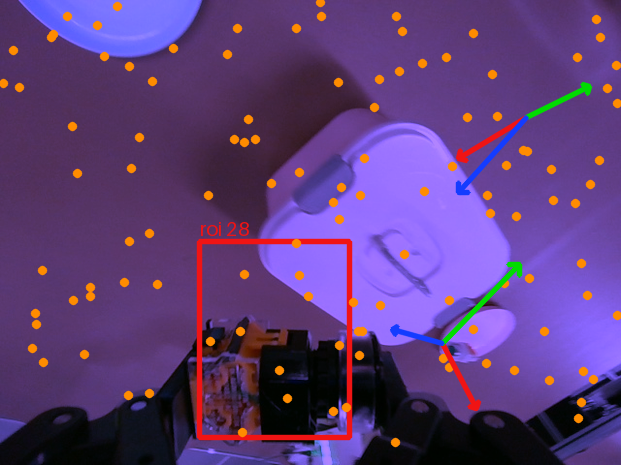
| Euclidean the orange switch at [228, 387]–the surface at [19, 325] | 64 cm. |
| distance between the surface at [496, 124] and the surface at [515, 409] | 107 cm. |
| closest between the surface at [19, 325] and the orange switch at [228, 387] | The orange switch at [228, 387]. |
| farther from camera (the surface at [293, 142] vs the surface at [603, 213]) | The surface at [603, 213]. |
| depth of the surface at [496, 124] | 57 cm. |
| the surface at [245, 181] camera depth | 53 cm. |
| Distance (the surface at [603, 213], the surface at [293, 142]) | 66 cm. |
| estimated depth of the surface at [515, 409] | 123 cm. |
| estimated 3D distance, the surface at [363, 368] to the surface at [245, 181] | 44 cm. |
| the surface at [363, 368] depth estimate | 12 cm. |
